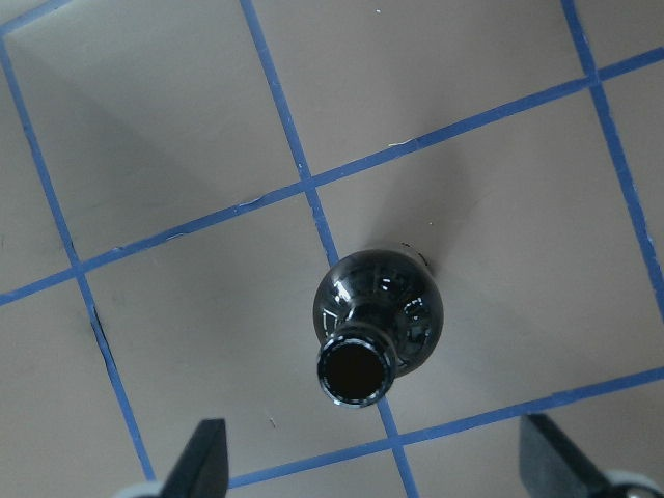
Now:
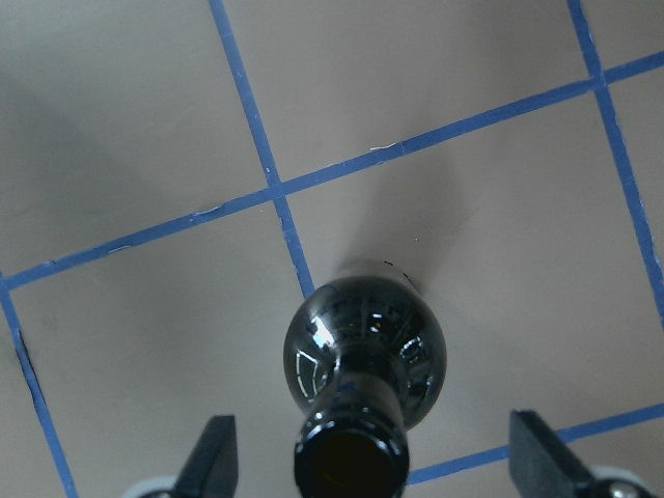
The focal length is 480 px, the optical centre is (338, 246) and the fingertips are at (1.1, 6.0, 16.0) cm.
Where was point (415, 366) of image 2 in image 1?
[416, 322]
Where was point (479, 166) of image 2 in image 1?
[486, 158]
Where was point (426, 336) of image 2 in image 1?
[426, 298]
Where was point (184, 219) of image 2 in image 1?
[229, 210]
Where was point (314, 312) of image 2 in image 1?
[336, 278]
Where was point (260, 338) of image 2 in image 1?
[296, 310]
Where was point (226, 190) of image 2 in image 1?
[265, 184]
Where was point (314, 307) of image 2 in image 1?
[336, 274]
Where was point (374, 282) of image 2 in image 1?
[386, 254]
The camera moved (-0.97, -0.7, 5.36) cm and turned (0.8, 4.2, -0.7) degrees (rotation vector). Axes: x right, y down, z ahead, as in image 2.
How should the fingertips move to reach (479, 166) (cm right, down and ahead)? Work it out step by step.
Same point in image 1: (486, 158)
Lens distortion: small
With the camera's turn undone = (486, 158) rotated by (-0.8, -4.2, 0.7) degrees = (449, 168)
Disparity in x = 449 - 479 = -30 px
Pixels from centre = 449 - 338 = 111 px
Depth = (focal length * move right - pixels from centre * move ahead) / disparity = (480 * (-0.97) - 111 * 5.36) / (-30) = (-465.6 - 594.96) / (-30) = -1060.56 / (-30) = 35.4 cm
Right of the camera = (x - centre x) * depth / focal length = (479 - 338) * 35.4 / 480 = 10.4 cm
Down from the camera = (y - centre y) * depth / focal length = (166 - 246) * 35.4 / 480 = -5.9 cm
From the fingertips = (right, down, depth) - fingertips = (10.4, -5.9, 35.4) - (1.1, 6.0, 16.0) = (9.3, -11.9, 19.4) cm
Would the fingertips close on that exact spot? no
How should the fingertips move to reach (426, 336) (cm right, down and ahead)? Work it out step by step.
Same point in image 1: (426, 298)
Lens distortion: small
With the camera's turn undone = (426, 298) rotated by (-0.8, -4.2, 0.7) degrees = (389, 305)
Disparity in x = 389 - 426 = -37 px
Pixels from centre = 389 - 338 = 51 px
Depth = (focal length * move right - pixels from centre * move ahead) / disparity = (480 * (-0.97) - 51 * 5.36) / (-37) = (-465.6 - 273.36) / (-37) = -738.96 / (-37) = 20.0 cm
Right of the camera = (x - centre x) * depth / focal length = (426 - 338) * 20.0 / 480 = 3.7 cm
Down from the camera = (y - centre y) * depth / focal length = (336 - 246) * 20.0 / 480 = 3.8 cm
From the fingertips = (right, down, depth) - fingertips = (3.7, 3.8, 20.0) - (1.1, 6.0, 16.0) = (2.6, -2.2, 4.0) cm
Would the fingertips close on that exact spot? no
